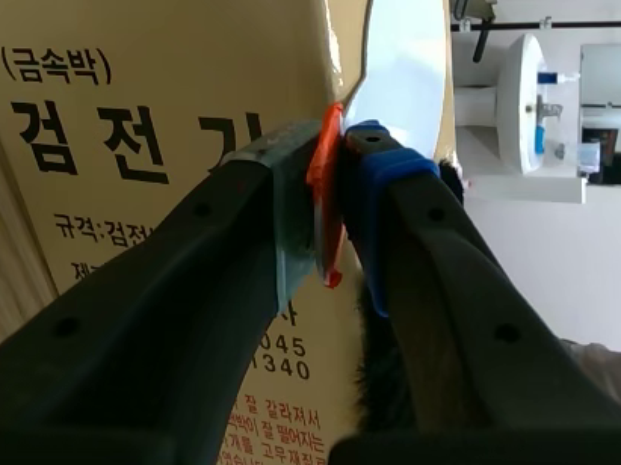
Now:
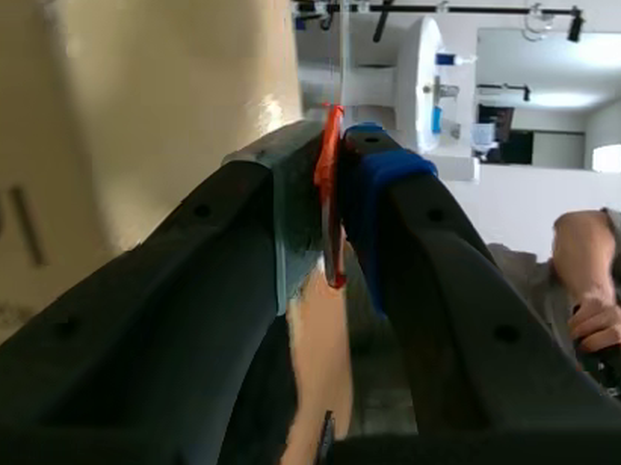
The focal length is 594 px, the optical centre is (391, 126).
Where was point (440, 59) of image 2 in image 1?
[542, 78]
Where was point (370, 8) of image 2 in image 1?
[471, 27]
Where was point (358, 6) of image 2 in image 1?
[460, 26]
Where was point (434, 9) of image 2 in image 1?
[537, 26]
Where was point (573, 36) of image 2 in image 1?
out of view
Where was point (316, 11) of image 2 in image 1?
hidden
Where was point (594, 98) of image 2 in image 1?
out of view
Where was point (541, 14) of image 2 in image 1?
out of view
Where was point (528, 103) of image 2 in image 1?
out of view
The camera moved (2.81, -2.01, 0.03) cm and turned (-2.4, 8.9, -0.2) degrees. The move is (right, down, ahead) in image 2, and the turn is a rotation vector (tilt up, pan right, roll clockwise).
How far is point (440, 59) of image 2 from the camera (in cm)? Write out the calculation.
Same point in image 1: (542, 78)
Lens distortion: small
Without the rotation = (542, 78) rotated by (2.4, -8.9, 0.2) degrees = (447, 55)
Disparity in x = 447 - 440 = 7 px, too small to triangulate
Estimated depth ≈ 245.5 cm
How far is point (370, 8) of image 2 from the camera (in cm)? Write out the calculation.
Same point in image 1: (471, 27)
Lens distortion: small
Without the rotation = (471, 27) rotated by (2.4, -8.9, 0.2) degrees = (379, 2)
Disparity in x = 379 - 370 = 9 px, too small to triangulate
Estimated depth ≈ 188.8 cm
